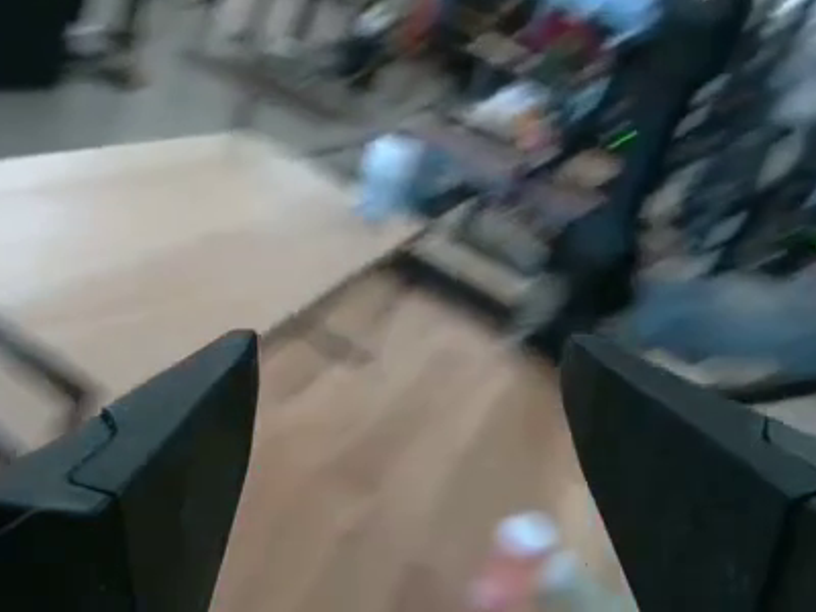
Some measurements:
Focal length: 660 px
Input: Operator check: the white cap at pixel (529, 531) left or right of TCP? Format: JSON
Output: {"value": "right"}
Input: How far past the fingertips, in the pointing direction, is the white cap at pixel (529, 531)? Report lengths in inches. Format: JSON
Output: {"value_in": 10.8}
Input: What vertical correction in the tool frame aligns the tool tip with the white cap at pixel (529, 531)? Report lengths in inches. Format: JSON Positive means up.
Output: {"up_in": -11.4}
